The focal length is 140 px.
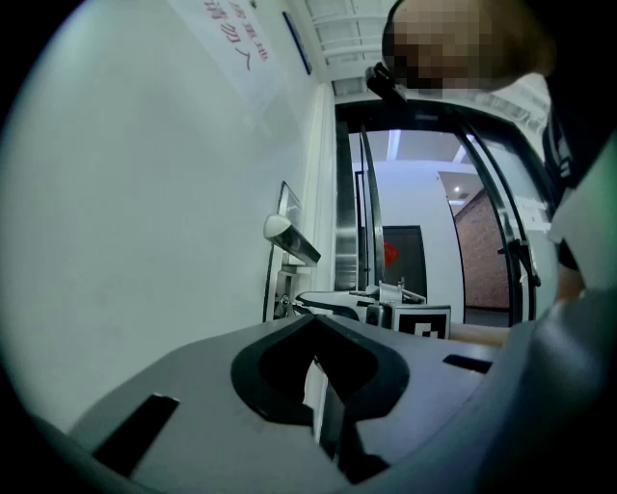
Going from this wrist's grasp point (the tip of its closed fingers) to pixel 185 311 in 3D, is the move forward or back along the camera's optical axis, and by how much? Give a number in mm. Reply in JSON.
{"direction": "back", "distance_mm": 22}

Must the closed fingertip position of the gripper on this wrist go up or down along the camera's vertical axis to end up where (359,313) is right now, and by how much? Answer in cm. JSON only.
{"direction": "down", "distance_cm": 3.0}

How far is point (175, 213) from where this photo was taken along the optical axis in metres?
0.085

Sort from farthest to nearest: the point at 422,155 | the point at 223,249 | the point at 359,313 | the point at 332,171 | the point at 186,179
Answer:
the point at 422,155 > the point at 332,171 > the point at 359,313 > the point at 223,249 > the point at 186,179

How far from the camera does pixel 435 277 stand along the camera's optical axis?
3.162 metres

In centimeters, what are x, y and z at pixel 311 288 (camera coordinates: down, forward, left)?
(8.4, 27.5, -0.3)

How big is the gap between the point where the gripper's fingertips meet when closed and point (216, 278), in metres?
0.099

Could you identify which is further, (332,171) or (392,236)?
(392,236)

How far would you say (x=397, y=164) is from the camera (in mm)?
3396

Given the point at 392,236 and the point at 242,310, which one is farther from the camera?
the point at 392,236

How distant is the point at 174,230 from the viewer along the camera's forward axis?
0.279 ft

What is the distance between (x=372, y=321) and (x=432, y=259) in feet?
14.730

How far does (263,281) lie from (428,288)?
4567 mm

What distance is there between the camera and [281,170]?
0.753ft

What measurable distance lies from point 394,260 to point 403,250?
0.360 metres

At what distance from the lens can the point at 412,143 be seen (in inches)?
117.34

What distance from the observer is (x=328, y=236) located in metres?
0.364

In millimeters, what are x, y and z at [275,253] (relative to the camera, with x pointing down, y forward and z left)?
(11, 207, 51)

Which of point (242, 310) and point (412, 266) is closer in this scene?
point (242, 310)

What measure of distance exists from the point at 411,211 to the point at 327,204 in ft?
13.575

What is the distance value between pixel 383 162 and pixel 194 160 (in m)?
4.588

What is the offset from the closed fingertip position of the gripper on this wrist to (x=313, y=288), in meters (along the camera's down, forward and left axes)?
(0.034, 0.175, 0.001)

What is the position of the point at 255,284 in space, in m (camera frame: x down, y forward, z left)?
(0.049, 0.174, 0.068)

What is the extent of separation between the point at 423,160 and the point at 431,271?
10.094 feet

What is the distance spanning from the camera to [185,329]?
85mm

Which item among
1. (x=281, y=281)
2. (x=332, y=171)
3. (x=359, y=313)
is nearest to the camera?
(x=359, y=313)

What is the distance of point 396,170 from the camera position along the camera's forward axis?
11.286 ft
